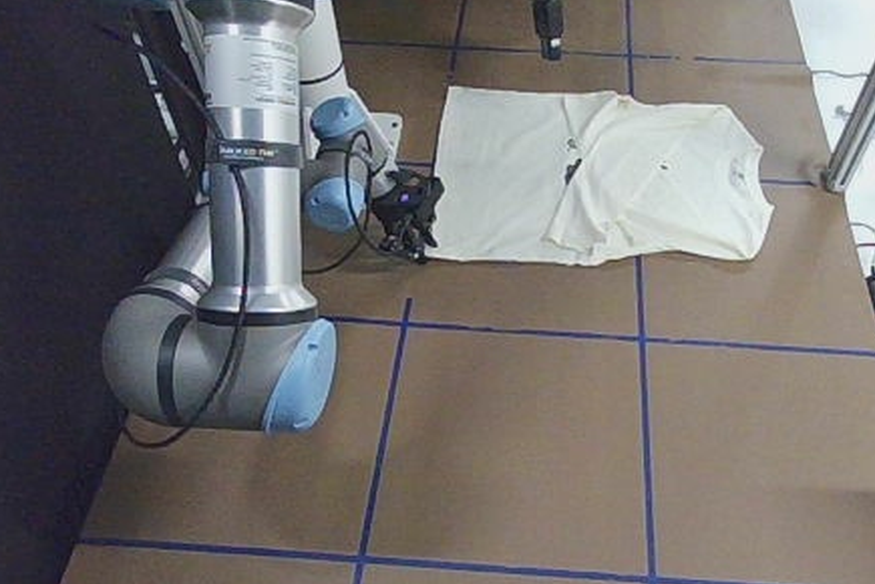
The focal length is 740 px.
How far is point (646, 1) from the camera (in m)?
1.84
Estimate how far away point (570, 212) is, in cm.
139.5
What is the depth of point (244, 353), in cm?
70.0
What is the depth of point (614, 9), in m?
1.80
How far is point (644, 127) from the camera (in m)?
1.54
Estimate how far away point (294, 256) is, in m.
0.73
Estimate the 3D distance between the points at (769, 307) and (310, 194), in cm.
78.1
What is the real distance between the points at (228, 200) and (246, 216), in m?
0.02
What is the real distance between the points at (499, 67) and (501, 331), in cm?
74.2
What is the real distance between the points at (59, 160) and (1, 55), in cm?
15.5
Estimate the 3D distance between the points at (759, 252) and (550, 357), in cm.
45.0
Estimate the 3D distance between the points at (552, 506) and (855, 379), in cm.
54.0
